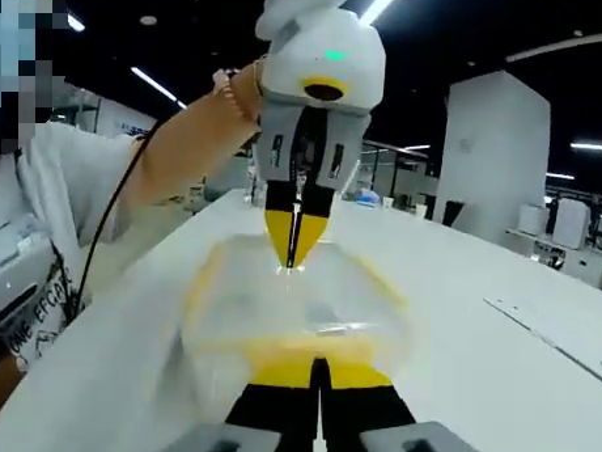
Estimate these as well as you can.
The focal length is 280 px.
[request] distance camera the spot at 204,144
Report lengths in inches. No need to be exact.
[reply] The spot at 204,144 sits about 11 in away.
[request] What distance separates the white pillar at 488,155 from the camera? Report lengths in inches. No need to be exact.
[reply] The depth is 96 in.
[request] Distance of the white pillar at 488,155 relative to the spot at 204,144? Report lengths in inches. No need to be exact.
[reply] About 122 in.
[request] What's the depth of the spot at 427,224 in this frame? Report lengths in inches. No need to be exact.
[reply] Its depth is about 51 in.
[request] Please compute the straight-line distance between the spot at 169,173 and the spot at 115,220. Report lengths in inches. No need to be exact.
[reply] The distance is about 4 in.
